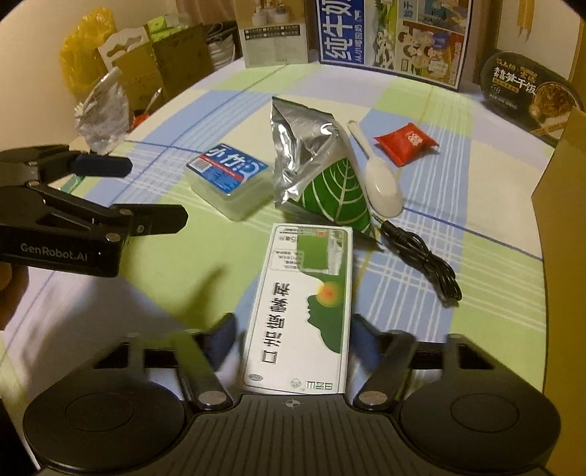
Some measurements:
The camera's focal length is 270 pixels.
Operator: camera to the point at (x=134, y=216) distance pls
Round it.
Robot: That's 13 cm.
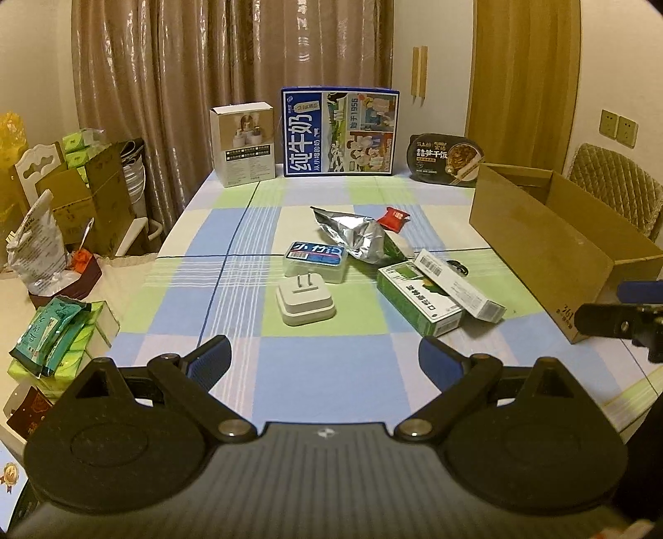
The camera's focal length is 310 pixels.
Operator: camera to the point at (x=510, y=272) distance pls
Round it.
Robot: That's 44 cm.
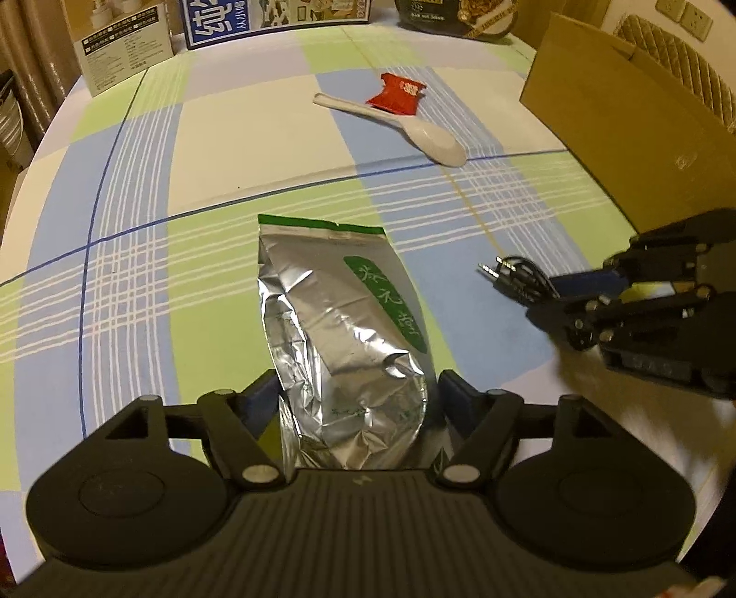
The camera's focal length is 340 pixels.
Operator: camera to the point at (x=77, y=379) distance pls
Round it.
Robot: That's 15 cm.
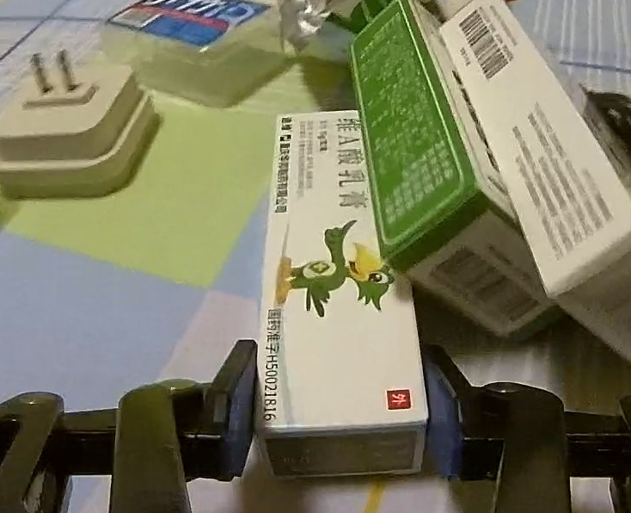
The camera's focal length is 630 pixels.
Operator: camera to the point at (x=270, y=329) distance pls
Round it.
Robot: That's 14 cm.
